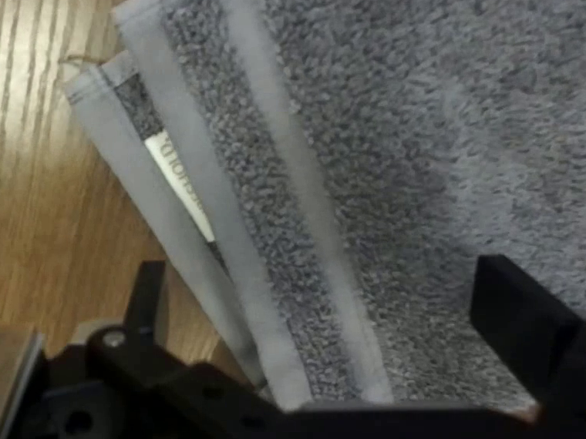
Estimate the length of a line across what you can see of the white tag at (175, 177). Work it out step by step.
True size ≈ 3.9 cm
Endpoints: (154, 135), (207, 240)
Size in pixels = √((207 - 154)² + (240 - 135)²) = 118 px
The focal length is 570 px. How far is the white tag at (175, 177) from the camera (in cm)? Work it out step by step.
Depth = focal length · true size / size in pixels = 570 · 3.9 / 118 = 18.8 cm
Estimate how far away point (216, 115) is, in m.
0.17
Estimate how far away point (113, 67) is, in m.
0.17
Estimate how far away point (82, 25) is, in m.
0.17
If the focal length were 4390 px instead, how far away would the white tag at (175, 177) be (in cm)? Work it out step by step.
Depth = focal length · true size / size in pixels = 4390 · 3.9 / 118 = 145.1 cm
